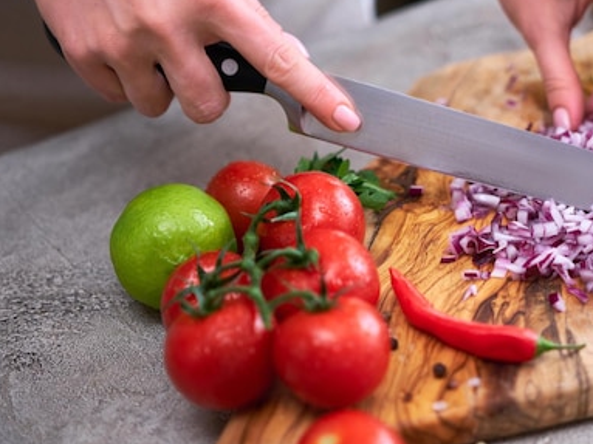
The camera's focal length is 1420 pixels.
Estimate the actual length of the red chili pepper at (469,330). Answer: Approx. 8 centimeters
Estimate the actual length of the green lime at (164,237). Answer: Approx. 5 centimeters
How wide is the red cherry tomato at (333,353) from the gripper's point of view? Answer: Approx. 4 centimeters
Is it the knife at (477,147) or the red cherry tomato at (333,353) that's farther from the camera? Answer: The knife
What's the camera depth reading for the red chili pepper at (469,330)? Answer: Approx. 58 centimeters
